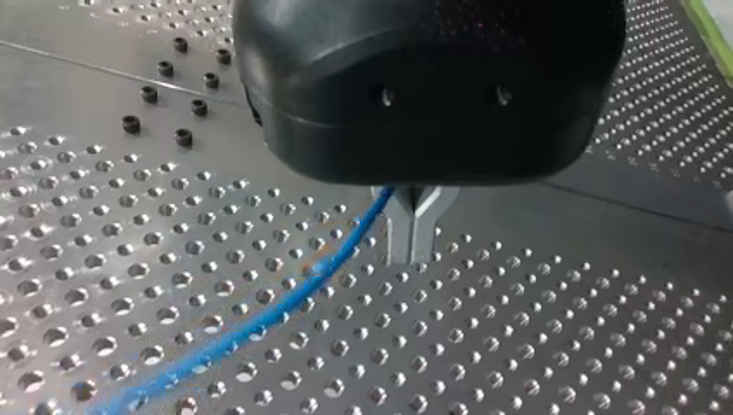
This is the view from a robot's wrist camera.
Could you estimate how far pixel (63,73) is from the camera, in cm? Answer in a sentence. The distance between the lens and pixel (63,73) is 32.3 cm.
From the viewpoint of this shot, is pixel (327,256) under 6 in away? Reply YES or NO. NO
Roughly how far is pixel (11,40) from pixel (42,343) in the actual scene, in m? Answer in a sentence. The distance of pixel (11,40) from pixel (42,343) is about 0.218 m.
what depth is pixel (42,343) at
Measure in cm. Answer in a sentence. In camera coordinates, pixel (42,343) has a depth of 21.9 cm.
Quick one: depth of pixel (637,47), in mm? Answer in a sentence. Relative to the camera, pixel (637,47) sits at a depth of 577 mm.
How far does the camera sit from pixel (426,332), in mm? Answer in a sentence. The distance from the camera to pixel (426,332) is 270 mm.
